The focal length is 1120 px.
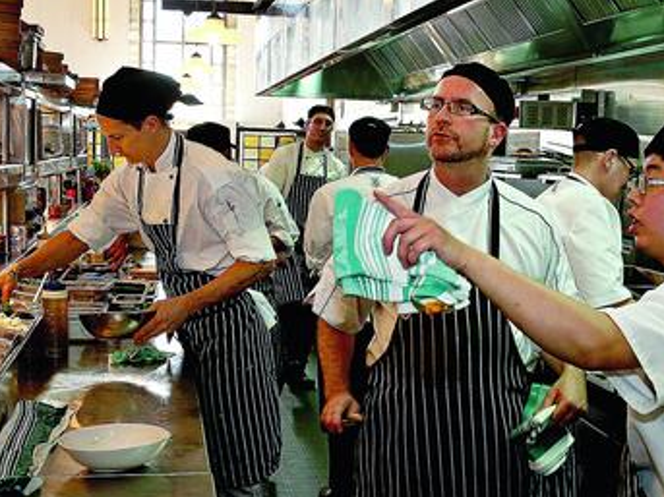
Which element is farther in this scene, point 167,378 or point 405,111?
point 405,111

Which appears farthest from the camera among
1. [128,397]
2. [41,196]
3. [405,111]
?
[405,111]

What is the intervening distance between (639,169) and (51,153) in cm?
427

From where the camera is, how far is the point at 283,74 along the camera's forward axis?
483 inches

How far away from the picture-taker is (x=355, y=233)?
2361 millimetres

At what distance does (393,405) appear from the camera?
2.82 meters

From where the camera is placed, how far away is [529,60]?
649cm

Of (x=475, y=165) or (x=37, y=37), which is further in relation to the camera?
(x=37, y=37)

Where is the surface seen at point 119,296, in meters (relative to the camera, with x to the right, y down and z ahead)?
(-0.92, 0.21, 4.87)

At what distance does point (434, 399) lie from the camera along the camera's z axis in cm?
277

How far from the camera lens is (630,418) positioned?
206cm

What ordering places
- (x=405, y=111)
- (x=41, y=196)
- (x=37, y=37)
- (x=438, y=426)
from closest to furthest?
(x=438, y=426)
(x=37, y=37)
(x=41, y=196)
(x=405, y=111)

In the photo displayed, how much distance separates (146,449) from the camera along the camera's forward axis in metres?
2.66

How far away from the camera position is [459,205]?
2.95 metres

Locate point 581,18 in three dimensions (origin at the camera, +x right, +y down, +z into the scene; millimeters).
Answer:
(1167, -1073, 5236)

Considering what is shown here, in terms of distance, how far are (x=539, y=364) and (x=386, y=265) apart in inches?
38.3

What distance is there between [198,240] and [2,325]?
715mm

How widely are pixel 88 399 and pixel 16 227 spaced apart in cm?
230

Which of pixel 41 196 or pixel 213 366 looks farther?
pixel 41 196

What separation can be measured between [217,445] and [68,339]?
949mm

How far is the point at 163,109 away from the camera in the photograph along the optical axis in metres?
3.82

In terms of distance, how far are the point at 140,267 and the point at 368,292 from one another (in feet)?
14.5

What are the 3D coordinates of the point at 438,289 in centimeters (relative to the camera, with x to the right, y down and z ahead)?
(22, 9, 233)
